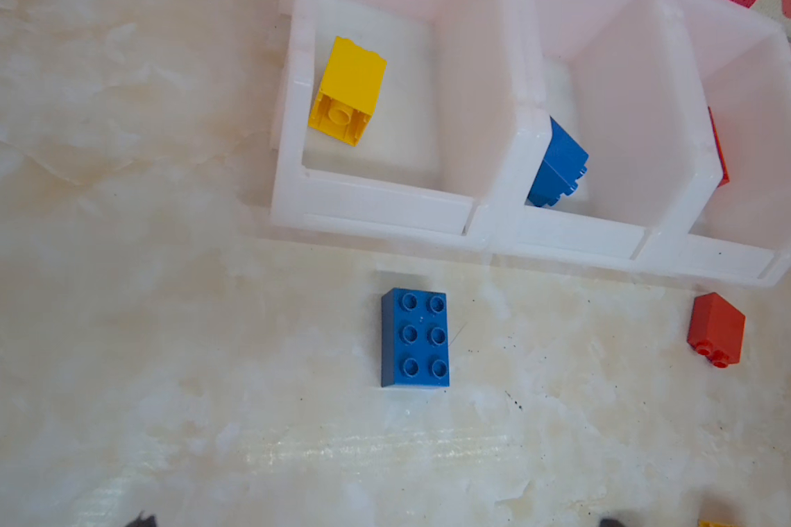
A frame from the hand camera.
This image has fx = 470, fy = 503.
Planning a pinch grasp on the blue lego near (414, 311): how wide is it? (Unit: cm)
About 3.5 centimeters.
